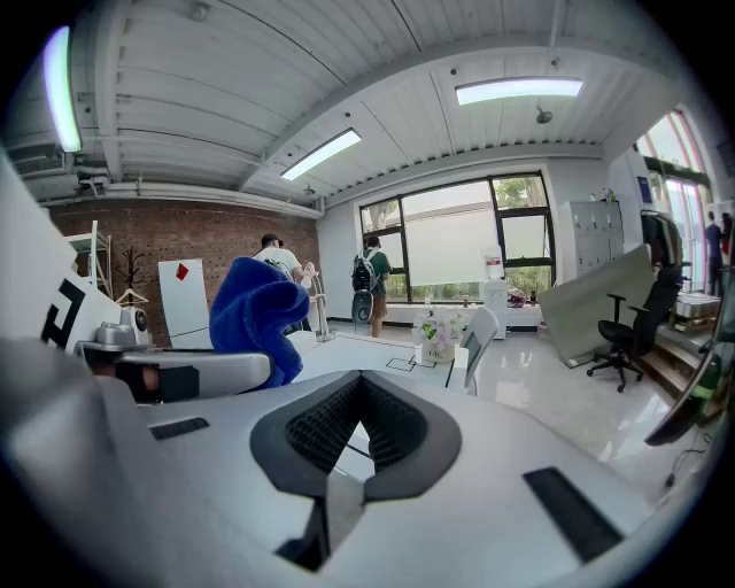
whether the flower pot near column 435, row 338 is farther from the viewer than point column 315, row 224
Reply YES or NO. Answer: NO
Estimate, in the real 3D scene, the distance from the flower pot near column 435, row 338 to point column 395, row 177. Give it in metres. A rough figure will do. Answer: About 3.1 m
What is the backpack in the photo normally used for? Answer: It is used for carrying belongings on a person's back.
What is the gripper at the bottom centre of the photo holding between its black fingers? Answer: Nothing
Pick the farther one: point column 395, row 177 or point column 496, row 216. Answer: Point column 395, row 177
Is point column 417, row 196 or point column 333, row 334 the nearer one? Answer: Point column 333, row 334
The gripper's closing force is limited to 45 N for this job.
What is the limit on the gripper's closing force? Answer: 45 N
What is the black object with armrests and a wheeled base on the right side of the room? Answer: An office chair
